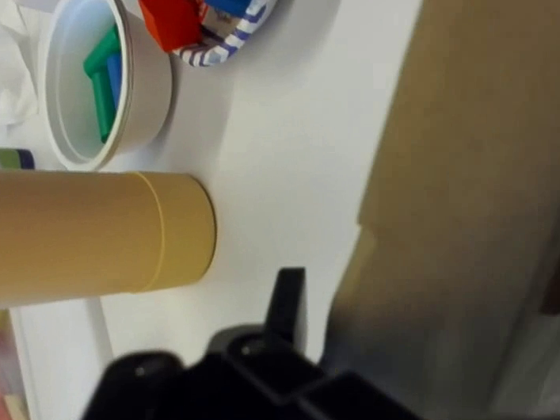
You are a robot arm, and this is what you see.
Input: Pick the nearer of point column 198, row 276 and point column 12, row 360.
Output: point column 198, row 276
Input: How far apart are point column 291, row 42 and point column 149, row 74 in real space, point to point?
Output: approximately 13.0 centimetres
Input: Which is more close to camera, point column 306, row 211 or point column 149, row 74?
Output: point column 306, row 211
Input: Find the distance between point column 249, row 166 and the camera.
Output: approximately 42.5 centimetres
